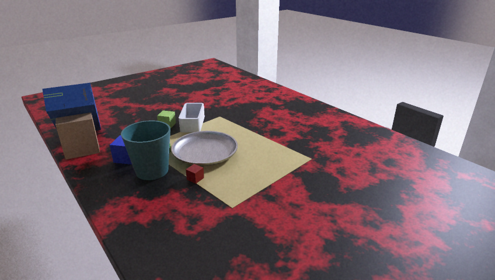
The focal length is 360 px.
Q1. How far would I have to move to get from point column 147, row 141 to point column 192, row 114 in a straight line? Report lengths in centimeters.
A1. ~30.1 cm

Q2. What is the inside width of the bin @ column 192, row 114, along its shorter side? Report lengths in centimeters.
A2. ~4.0 cm

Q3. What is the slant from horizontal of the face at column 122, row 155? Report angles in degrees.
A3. ~90°

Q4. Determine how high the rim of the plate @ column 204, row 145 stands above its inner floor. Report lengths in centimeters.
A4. ~1.2 cm

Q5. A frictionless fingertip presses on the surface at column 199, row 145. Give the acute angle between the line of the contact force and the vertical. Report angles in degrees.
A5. ~0°

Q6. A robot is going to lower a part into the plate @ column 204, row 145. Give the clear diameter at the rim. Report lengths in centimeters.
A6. ~12.8 cm

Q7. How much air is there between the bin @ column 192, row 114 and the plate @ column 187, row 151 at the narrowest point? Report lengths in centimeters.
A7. ~2.6 cm

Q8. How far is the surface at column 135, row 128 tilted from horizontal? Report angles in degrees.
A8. ~81°

